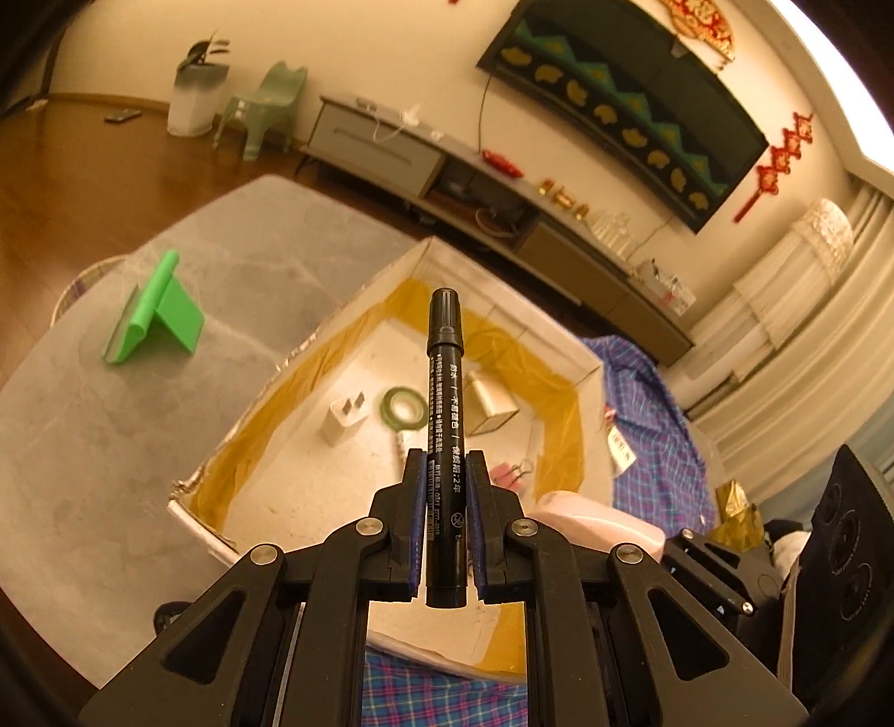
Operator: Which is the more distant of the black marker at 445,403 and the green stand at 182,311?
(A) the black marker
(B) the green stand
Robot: (B)
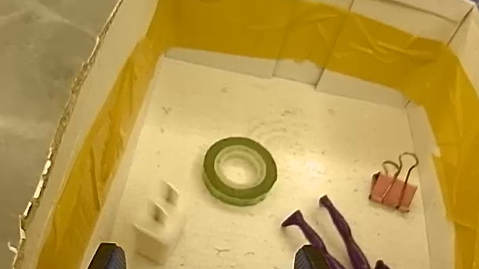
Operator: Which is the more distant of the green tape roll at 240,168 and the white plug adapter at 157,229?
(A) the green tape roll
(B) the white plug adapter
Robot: (A)
